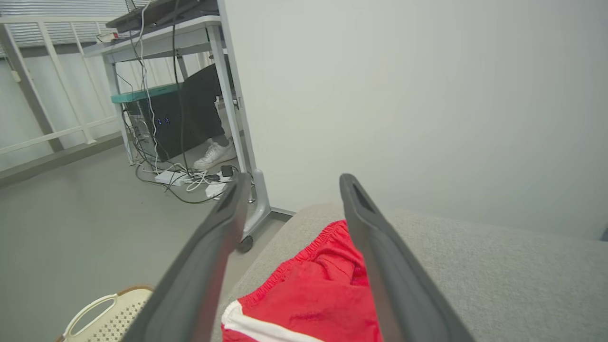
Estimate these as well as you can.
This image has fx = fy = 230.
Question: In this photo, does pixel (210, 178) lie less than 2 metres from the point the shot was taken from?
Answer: Yes.

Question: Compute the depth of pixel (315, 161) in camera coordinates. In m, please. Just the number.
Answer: 0.76

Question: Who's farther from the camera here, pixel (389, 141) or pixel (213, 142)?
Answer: pixel (213, 142)

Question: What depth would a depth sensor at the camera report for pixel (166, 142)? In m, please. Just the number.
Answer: 1.71

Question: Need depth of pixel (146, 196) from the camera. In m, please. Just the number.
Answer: 1.33

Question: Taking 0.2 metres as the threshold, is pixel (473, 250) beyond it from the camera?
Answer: Yes.

